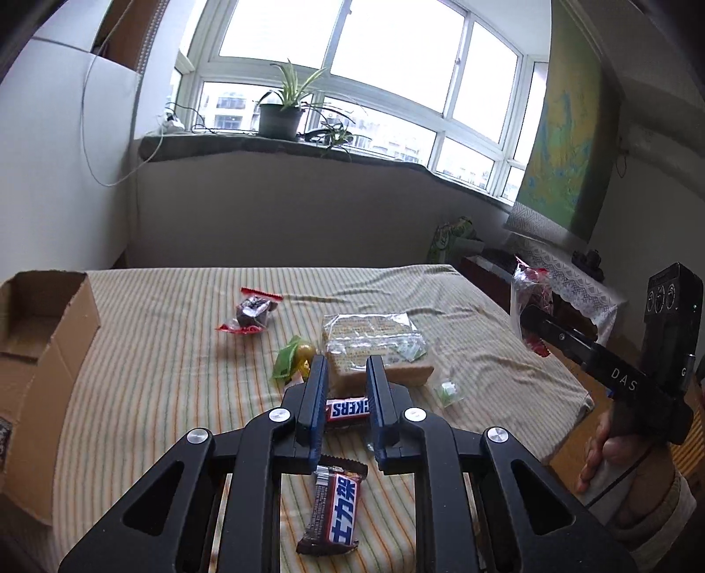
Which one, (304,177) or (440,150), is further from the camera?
(440,150)

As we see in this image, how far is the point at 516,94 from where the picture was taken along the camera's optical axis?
1442 mm

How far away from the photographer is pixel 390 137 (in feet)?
4.879

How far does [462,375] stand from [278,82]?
151.5cm

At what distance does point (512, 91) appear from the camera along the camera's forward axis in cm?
144.1

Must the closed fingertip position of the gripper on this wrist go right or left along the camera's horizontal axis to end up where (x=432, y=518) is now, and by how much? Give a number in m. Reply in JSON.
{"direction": "right", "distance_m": 0.018}

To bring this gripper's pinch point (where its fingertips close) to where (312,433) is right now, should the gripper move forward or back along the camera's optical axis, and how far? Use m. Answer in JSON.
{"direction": "back", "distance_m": 0.058}

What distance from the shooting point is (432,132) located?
1.539 m

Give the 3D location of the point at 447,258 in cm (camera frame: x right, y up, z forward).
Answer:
(38.2, 13.5, 98.2)

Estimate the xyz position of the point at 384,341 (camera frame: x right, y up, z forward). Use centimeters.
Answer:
(3.6, -4.7, 26.1)

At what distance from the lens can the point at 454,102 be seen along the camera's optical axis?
1.421 metres

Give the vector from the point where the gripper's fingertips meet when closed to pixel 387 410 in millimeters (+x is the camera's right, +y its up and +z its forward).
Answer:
(13, -2, -52)

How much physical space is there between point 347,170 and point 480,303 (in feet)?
1.792

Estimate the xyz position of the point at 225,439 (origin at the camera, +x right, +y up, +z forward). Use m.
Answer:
(-0.036, -0.043, 0.066)

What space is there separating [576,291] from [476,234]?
542 mm

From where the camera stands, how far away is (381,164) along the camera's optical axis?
78.3 cm

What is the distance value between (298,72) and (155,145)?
1001 mm

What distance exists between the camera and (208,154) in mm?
587

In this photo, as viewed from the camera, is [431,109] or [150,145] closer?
[150,145]

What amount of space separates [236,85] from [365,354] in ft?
4.914

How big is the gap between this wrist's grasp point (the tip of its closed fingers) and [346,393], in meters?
0.114

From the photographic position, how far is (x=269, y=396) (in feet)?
0.705

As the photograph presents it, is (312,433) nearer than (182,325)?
Yes

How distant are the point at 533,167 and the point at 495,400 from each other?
4.026 feet

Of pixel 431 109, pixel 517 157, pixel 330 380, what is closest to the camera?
pixel 330 380

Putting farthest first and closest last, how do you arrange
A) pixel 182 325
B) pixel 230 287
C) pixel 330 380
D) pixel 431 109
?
pixel 431 109
pixel 230 287
pixel 182 325
pixel 330 380

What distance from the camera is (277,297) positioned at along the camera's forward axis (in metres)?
0.318
